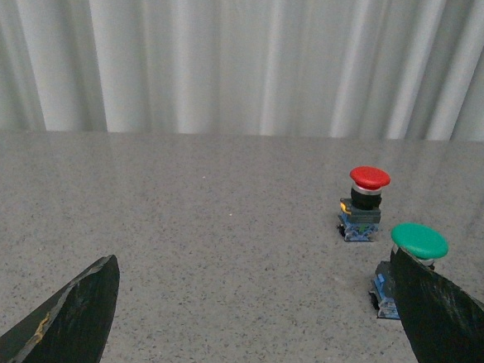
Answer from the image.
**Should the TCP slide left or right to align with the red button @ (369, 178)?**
Right.

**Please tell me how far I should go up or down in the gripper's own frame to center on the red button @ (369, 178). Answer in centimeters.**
Down by 8.1cm.

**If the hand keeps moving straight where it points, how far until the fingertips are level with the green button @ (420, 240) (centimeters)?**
Approx. 11.5cm.

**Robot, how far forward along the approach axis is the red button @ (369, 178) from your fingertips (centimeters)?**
Approx. 21.2cm.

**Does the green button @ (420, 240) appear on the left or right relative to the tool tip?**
Right.

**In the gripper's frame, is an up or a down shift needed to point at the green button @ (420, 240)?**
Down.

